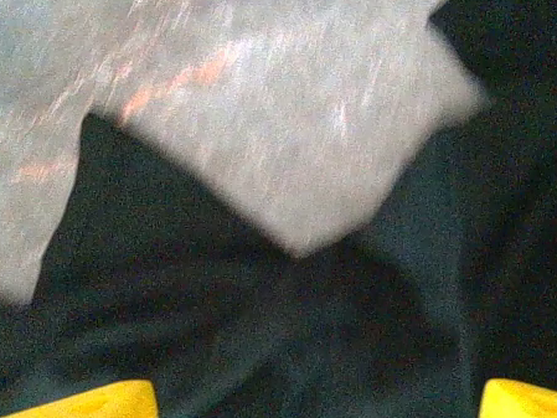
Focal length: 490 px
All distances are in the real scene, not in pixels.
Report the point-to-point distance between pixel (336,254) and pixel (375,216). 27mm
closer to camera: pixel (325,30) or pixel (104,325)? Pixel (325,30)
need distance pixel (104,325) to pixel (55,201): 89mm
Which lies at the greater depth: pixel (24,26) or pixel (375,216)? Pixel (24,26)
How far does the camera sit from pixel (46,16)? 285mm
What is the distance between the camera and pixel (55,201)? 311mm
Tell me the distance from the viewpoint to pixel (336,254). 224mm
